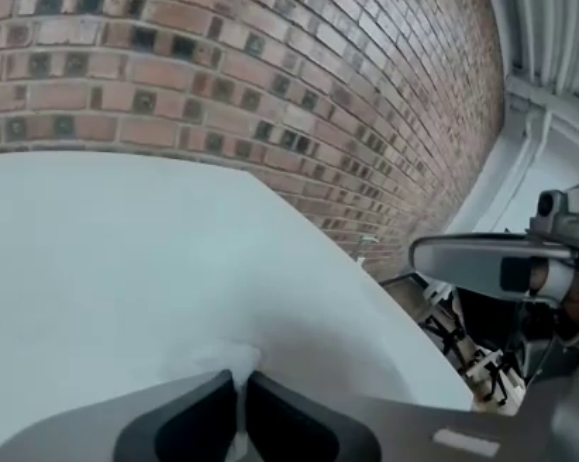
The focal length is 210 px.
Question: Point 88,385 or the table near 41,286: which one is farther away from the camera?
Answer: The table near 41,286

Question: Tell me which of point 396,130 and point 381,303 is more distant from the lens.
Answer: Point 396,130

Question: Give the depth of point 331,182 relative to the camera. I need it in meters.
Answer: Approx. 0.790m

